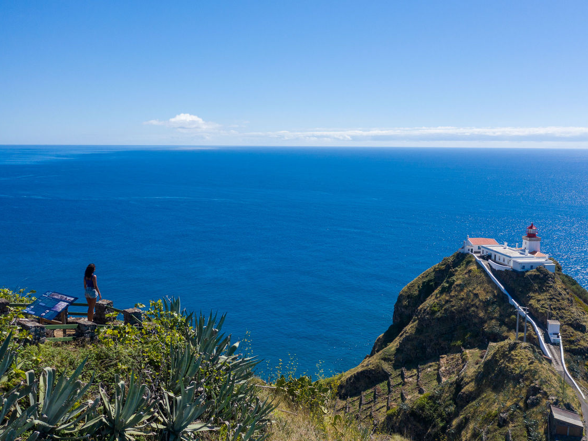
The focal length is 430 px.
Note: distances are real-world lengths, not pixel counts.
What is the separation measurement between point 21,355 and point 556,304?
136ft

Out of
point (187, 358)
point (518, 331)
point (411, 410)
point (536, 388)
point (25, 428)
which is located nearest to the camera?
point (25, 428)

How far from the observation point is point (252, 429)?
26.2 ft

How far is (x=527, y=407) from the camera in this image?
23070 millimetres

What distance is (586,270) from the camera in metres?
74.6

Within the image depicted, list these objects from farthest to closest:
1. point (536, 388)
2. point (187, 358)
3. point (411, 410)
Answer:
1. point (411, 410)
2. point (536, 388)
3. point (187, 358)

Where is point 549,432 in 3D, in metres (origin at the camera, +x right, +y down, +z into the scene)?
(11.93, 9.91, 20.35)

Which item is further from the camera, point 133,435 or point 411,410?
point 411,410

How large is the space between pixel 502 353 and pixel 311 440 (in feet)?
75.5

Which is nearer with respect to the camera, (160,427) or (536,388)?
(160,427)

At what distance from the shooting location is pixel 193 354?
914 centimetres

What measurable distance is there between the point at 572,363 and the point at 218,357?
102 feet

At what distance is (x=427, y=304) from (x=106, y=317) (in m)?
38.5

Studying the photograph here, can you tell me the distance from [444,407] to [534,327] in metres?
11.9

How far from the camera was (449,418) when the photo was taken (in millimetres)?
28161

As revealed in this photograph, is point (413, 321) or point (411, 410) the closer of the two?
point (411, 410)

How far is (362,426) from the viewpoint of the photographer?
41.6ft

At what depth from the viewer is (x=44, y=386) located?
22.6ft

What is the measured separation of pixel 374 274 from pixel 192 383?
66512 millimetres

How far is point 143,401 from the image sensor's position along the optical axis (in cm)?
744

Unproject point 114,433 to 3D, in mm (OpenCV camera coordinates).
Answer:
(-2824, 3346, 6802)

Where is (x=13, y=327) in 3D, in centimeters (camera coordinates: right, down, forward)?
(-531, 203, 818)

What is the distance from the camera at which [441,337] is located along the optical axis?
132ft
